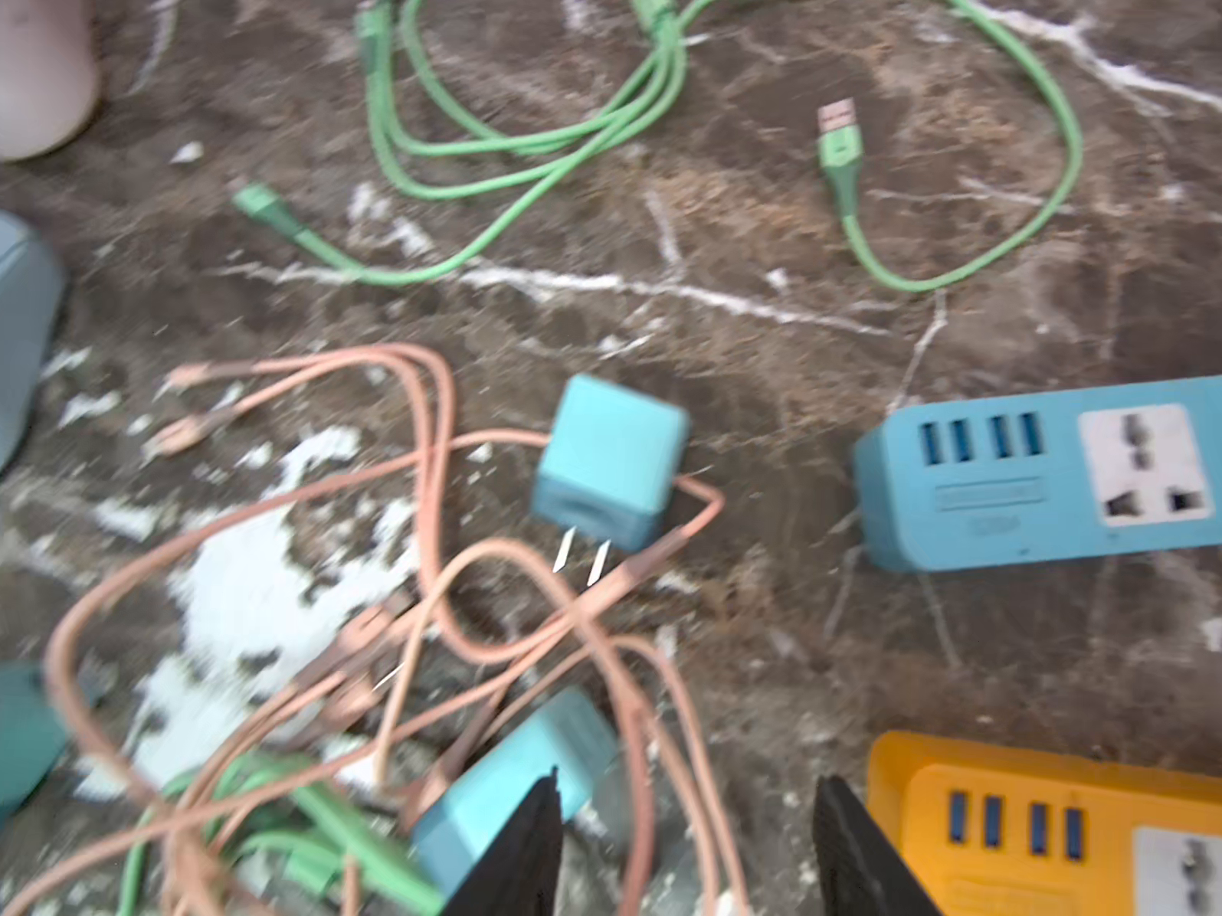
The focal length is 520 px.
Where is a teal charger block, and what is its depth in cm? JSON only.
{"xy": [616, 448], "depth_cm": 16.4}
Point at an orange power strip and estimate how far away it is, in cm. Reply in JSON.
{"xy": [1020, 831], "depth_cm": 14.1}
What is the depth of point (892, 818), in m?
0.148
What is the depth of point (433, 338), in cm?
20.7
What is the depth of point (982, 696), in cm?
17.5
